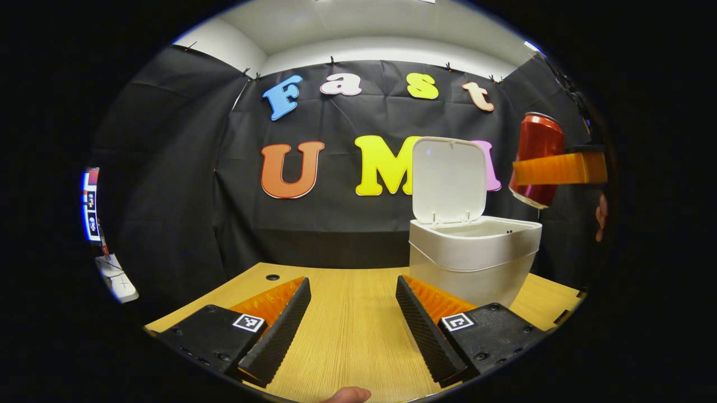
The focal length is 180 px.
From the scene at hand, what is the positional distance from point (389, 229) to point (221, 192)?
2.552 ft

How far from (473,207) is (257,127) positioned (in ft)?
3.242

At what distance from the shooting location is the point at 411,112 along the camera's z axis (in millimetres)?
761

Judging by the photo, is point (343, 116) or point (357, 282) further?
point (343, 116)

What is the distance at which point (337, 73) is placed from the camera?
768 millimetres

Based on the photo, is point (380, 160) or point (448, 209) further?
point (380, 160)

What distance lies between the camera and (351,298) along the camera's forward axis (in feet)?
1.469

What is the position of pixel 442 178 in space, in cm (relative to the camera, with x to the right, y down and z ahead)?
(17.6, -6.1, 33.5)

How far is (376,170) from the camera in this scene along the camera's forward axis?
0.739 metres

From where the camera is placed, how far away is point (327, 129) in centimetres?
76.2

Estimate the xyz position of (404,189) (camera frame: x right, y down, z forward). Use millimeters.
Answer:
(202, -72, 739)

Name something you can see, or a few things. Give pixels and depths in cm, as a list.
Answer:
- open white plastic desktop bin (475, 254): 15.6 cm
- wooden desktop (347, 330): 29.8 cm

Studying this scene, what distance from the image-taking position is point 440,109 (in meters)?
0.770

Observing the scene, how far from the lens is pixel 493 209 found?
26.57 inches

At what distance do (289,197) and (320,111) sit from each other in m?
0.507

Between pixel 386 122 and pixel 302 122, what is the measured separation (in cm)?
40.6

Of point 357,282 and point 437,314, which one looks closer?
point 437,314

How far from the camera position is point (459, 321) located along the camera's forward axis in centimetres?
6.1
